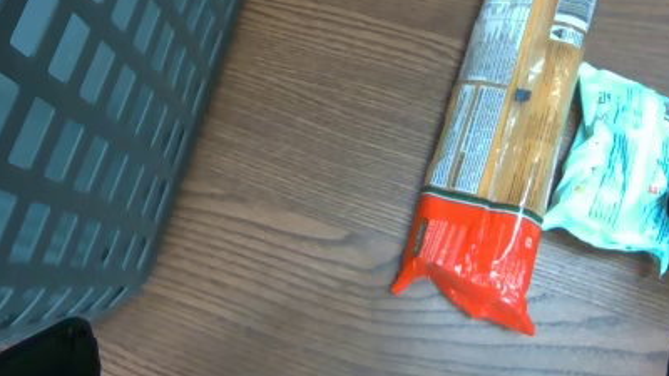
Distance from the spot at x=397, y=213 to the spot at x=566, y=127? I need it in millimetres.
132 mm.
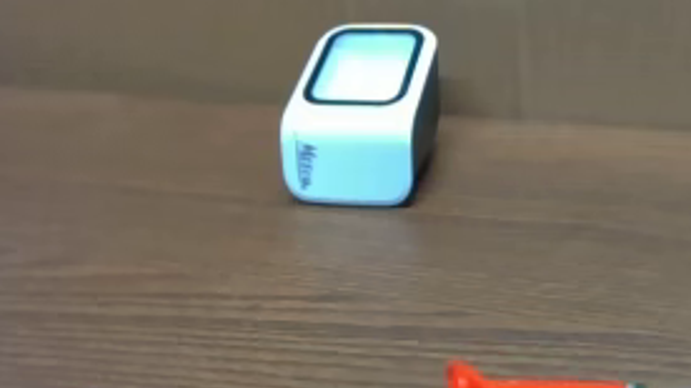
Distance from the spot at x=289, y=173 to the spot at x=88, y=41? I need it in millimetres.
356 mm.
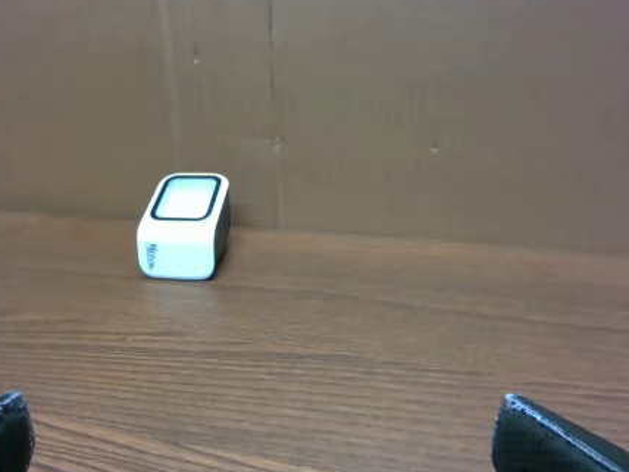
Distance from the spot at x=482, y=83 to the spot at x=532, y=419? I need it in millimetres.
520 mm.
